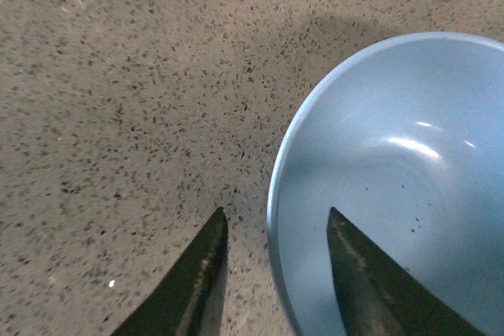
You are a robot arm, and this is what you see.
<question>Is the blue bowl located at (396, 185) left or right of the robot hand?</question>
<answer>right</answer>
<question>How far forward is the blue bowl located at (396, 185), measured from the fingertips along where the gripper points in centimetres?</question>
<answer>4.9</answer>
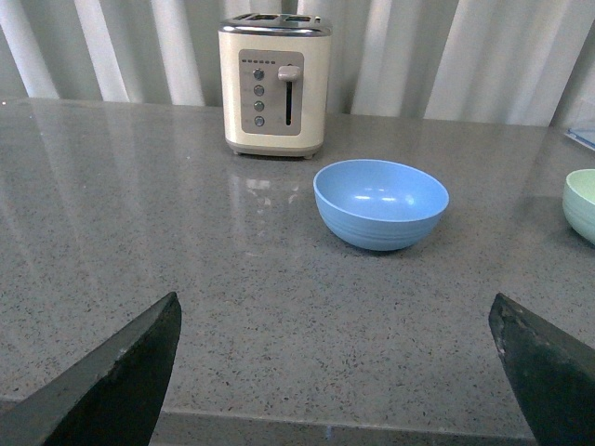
<question>Is the blue bowl located at (381, 203) left or right of the robot hand?</question>
<answer>right</answer>
<question>How far forward is the blue bowl located at (381, 203), measured from the fingertips along where the gripper points in centimetres?</question>
<answer>31.6</answer>
